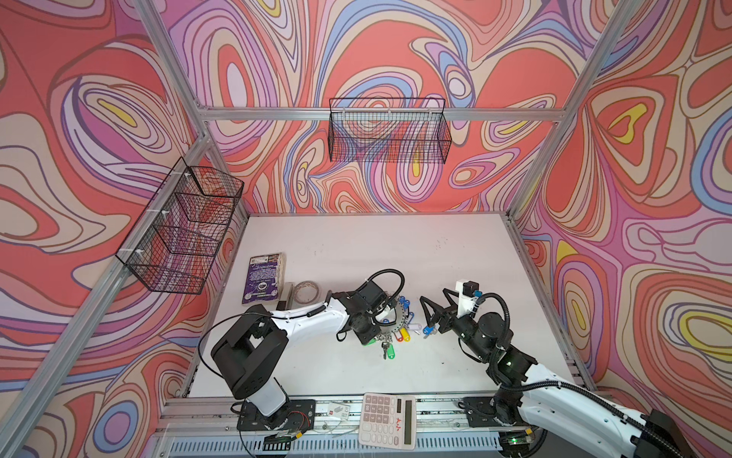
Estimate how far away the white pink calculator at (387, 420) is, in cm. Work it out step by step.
Real span ≈ 15.0 cm
Endpoints: (358, 419), (416, 422)
Span in pixels = √((416 − 358)² + (422 − 419)²) = 58 px
Focal length ≈ 280 px
Distance = focal length × real span ÷ span in pixels = 280 × 15.0 ÷ 58 = 72.4 cm
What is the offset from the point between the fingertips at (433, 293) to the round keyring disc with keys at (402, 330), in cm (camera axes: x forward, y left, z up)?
11.6, 7.3, -13.9
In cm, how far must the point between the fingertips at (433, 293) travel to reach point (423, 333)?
18.9
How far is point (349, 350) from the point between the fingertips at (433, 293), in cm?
31.5
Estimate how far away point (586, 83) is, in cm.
84.9
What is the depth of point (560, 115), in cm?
93.5
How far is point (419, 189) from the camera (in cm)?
120.2
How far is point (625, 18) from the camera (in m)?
0.729
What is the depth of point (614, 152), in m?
0.761
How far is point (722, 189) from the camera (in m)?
0.528
